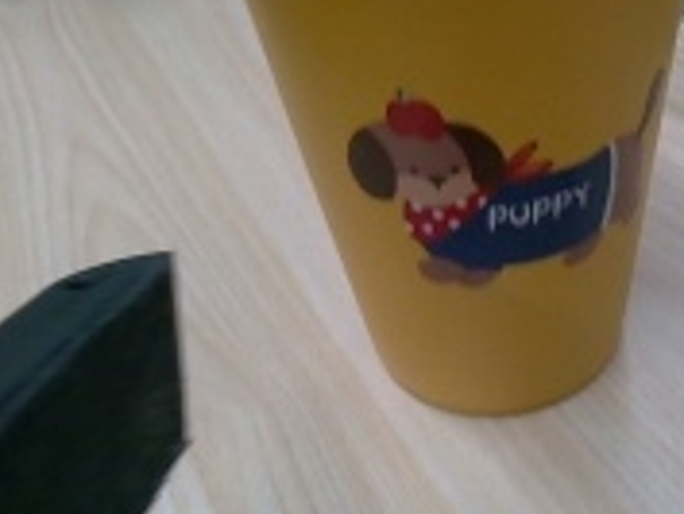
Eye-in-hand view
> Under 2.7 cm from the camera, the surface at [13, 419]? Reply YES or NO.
NO
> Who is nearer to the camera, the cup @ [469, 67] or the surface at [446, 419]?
cup @ [469, 67]
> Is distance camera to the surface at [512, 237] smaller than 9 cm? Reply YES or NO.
NO
